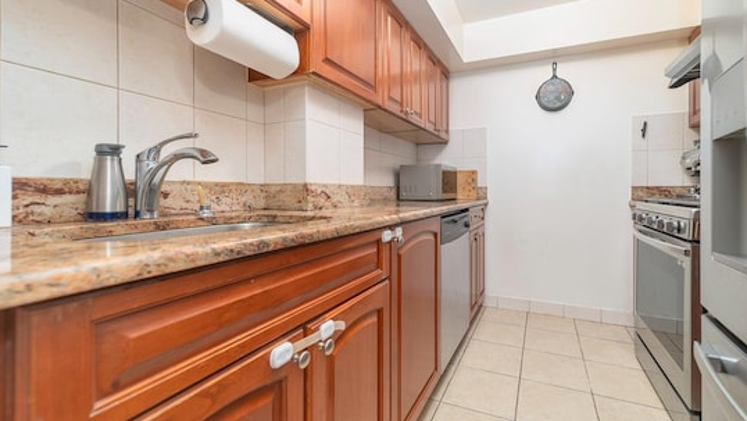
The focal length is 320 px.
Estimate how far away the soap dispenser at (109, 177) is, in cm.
83.0
